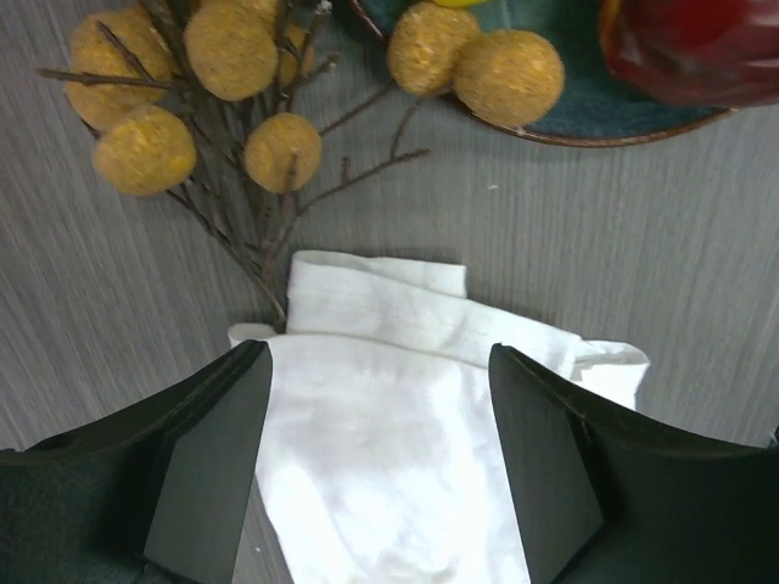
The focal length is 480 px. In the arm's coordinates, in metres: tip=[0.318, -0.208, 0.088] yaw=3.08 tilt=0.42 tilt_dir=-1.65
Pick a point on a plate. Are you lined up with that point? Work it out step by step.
Plate: pixel (571, 133)
Going straight down, the gripper lands at: (379, 269)
Offset right in the picture ≈ 0.067 m
Offset up in the picture ≈ 0.060 m
Picture right, in the arm's axes = (cos(yaw), sin(yaw)) = (cos(3.08), sin(3.08)) = (-0.998, 0.062)
Picture up, in the arm's axes = (-sin(yaw), cos(yaw)) = (-0.062, -0.998)
Move = offset right × picture right + offset up × picture up = 0.067 × (-0.998, 0.062) + 0.060 × (-0.062, -0.998) = (-0.071, -0.056) m
New position = tip + move = (0.318, -0.208) + (-0.071, -0.056) = (0.247, -0.264) m
Length of the move = √((-0.071)² + (-0.056)²) = 0.090 m
Lined up (within 0.02 m)? 0.090 ≥ 0.02, so no
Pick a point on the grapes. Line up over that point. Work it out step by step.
Grapes: pixel (146, 152)
Going straight down, the gripper lands at: (379, 269)
Offset right in the picture ≈ -0.058 m
Offset up in the picture ≈ 0.063 m
Picture right, in the arm's axes = (cos(yaw), sin(yaw)) = (cos(3.08), sin(3.08)) = (-0.998, 0.062)
Picture up, in the arm's axes = (-sin(yaw), cos(yaw)) = (-0.062, -0.998)
Move = offset right × picture right + offset up × picture up = -0.058 × (-0.998, 0.062) + 0.063 × (-0.062, -0.998) = (0.054, -0.066) m
New position = tip + move = (0.318, -0.208) + (0.054, -0.066) = (0.372, -0.274) m
Length of the move = √(0.054² + (-0.066)²) = 0.085 m
Lined up before the move (within 0.02 m)? 0.085 ≥ 0.02, so no
